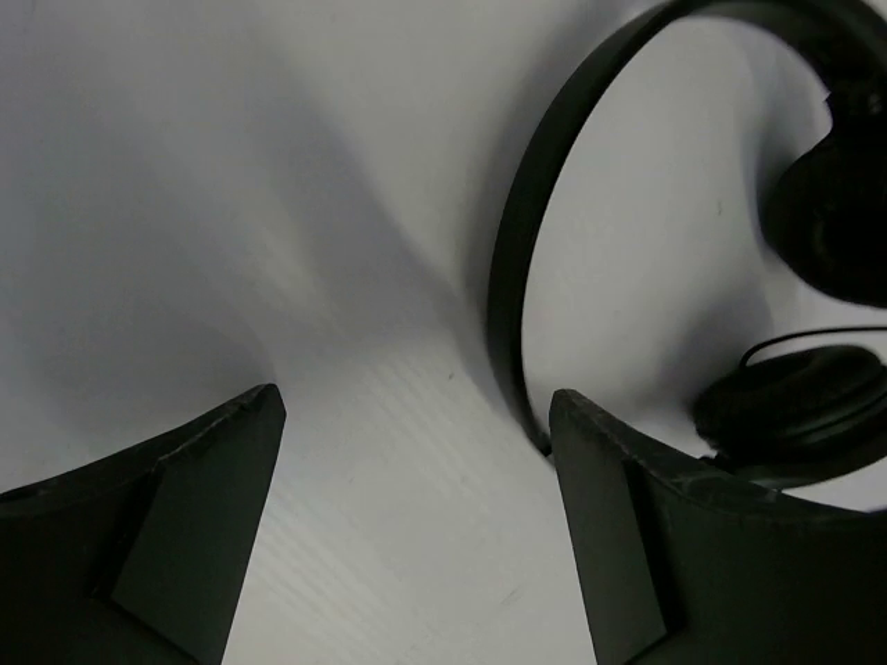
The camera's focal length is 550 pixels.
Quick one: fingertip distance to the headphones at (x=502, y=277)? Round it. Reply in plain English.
From the fingertips, the distance to the headphones at (x=502, y=277) comes to 0.05 m.
